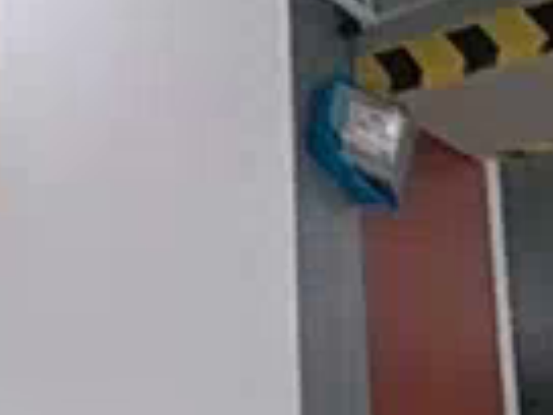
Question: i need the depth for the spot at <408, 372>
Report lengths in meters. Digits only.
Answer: 2.588

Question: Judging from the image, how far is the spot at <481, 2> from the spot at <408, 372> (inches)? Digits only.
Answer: 41.3

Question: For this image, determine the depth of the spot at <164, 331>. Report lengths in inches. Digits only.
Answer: 14.5

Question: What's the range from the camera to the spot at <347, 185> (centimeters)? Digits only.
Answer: 229.9

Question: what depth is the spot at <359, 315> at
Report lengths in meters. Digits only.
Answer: 2.362

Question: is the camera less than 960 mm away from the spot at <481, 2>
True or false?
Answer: false

